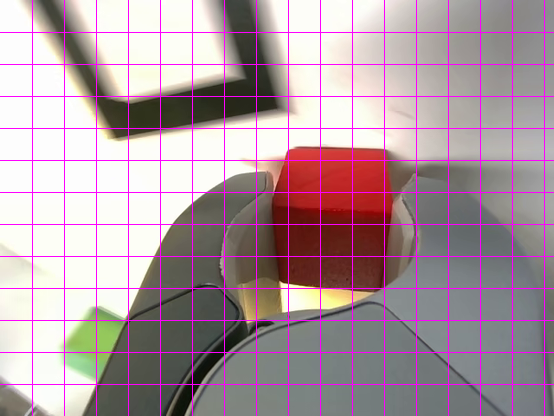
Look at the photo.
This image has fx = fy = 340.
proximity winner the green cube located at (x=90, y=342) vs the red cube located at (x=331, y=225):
the red cube
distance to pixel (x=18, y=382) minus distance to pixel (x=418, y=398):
0.472 metres
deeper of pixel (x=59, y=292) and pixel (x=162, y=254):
pixel (x=59, y=292)
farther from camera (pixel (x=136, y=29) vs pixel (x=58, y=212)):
pixel (x=58, y=212)
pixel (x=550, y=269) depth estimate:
0.149 metres
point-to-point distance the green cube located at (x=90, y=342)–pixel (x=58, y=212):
0.117 metres
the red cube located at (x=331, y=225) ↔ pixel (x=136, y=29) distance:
0.109 metres
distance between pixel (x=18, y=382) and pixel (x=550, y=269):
0.684 metres
